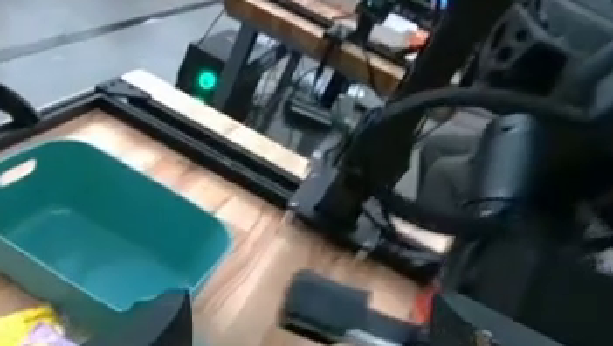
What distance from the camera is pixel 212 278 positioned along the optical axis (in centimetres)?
58.3

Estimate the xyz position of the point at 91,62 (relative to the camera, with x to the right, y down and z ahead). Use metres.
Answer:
(-1.166, -0.598, 3.037)

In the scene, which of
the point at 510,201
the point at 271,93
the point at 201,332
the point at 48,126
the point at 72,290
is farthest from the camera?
the point at 271,93

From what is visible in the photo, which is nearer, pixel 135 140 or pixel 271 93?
pixel 135 140

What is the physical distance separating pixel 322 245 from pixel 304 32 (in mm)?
1149

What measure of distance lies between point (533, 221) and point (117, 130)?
2.077 feet

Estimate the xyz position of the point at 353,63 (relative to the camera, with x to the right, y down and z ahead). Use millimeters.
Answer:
(137, -326, 1758)

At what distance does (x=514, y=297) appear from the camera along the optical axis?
0.649 feet

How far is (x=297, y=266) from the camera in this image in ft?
2.186

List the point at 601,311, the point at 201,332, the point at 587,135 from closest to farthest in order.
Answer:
the point at 601,311 < the point at 587,135 < the point at 201,332

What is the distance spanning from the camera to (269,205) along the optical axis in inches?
29.95

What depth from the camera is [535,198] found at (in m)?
0.242

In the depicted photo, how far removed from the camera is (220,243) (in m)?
0.519

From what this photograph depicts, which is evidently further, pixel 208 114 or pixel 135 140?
pixel 208 114

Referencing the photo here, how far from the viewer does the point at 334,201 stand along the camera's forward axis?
0.743 m

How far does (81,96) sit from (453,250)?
25.39 inches

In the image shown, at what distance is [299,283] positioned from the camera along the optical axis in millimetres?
227

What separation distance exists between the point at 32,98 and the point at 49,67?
1.302 feet

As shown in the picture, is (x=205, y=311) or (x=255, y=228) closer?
(x=205, y=311)

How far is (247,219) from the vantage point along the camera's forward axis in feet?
2.330

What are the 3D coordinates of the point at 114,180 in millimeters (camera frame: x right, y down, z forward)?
(-192, 8, 553)

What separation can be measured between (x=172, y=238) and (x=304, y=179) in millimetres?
289

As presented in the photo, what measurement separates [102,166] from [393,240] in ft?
1.321
